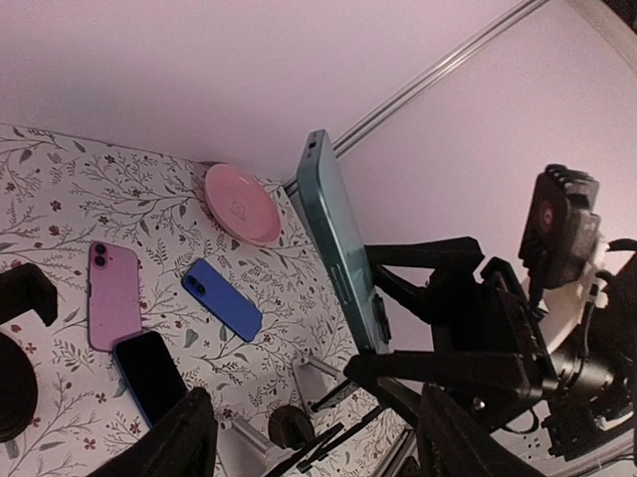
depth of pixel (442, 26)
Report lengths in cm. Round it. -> 61 cm.
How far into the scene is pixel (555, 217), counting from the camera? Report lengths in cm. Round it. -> 12 cm.
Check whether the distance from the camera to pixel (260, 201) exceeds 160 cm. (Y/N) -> N.
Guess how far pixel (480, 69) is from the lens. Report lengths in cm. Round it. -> 69 cm.
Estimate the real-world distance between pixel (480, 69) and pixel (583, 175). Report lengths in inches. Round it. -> 29 in.
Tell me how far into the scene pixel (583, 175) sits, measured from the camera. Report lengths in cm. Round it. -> 12 cm.
